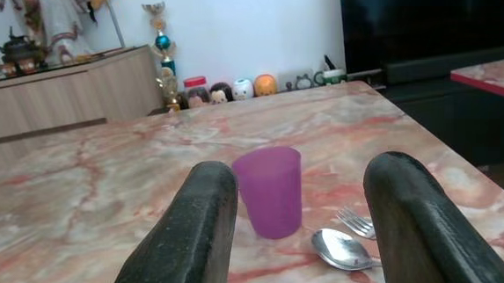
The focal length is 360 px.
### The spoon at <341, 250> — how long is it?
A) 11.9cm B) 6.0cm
B) 6.0cm

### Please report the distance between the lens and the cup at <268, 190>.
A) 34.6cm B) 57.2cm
A) 34.6cm

